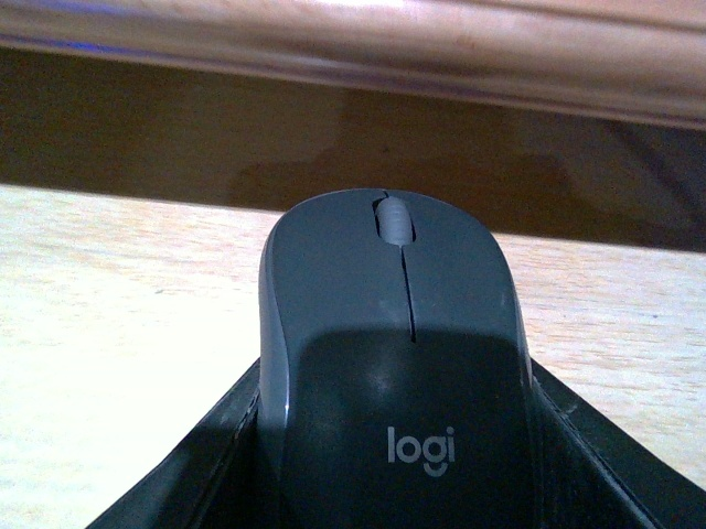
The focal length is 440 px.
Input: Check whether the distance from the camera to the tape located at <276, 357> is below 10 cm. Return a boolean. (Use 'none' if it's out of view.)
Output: none
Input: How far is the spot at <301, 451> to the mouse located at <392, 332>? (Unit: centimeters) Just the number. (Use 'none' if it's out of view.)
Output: 2.6
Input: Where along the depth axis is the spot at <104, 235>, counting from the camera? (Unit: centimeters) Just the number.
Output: 13.7
